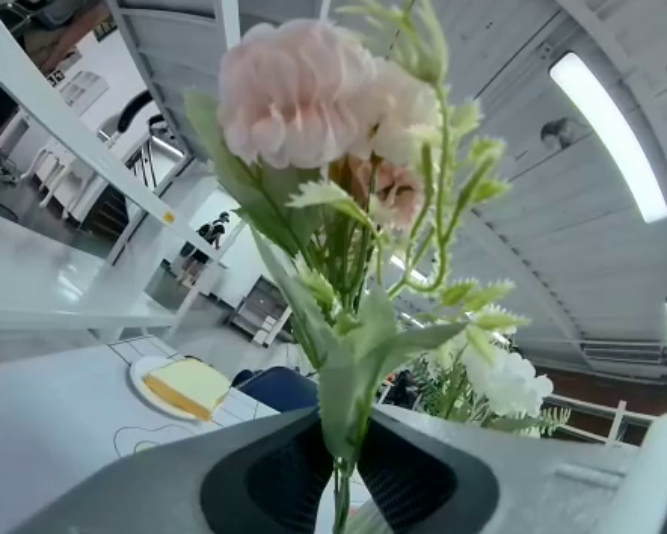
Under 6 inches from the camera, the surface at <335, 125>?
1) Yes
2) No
1)
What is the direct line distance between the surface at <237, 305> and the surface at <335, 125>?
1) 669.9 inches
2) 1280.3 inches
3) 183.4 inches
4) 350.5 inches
3)
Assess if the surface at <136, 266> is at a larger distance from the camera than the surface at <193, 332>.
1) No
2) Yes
1)
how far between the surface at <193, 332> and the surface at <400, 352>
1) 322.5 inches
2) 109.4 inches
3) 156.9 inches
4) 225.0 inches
3)
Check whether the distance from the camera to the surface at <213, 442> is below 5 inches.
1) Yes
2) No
1)
